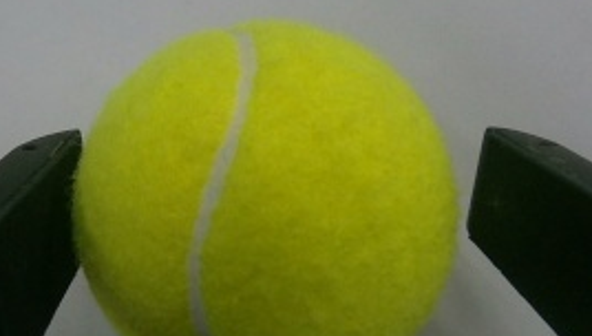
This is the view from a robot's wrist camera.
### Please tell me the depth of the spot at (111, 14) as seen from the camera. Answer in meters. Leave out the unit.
0.147

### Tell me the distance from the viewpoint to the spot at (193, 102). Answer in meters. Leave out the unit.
0.065

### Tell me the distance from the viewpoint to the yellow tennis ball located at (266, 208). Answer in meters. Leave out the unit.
0.061

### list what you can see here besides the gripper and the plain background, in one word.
ball

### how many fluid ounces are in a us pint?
16 fluid ounces

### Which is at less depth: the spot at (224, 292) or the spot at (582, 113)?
spot at (224, 292)

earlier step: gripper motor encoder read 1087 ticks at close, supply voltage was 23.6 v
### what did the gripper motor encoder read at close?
it read 1087 ticks.

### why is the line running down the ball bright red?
it isn't red, the line on the ball is white.

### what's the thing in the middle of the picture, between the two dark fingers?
a tennis ball

